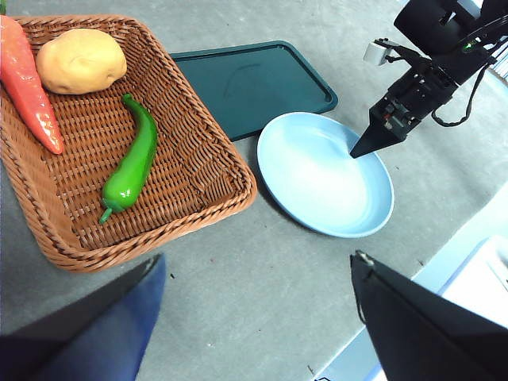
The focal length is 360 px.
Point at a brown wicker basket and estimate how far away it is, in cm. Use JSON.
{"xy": [200, 182], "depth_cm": 39.7}
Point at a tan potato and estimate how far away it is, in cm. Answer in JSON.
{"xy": [83, 59], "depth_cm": 37.2}
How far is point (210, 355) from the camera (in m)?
0.32
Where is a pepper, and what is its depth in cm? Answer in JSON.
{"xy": [20, 78], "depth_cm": 33.7}
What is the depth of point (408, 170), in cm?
58.0
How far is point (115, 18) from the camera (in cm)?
42.8
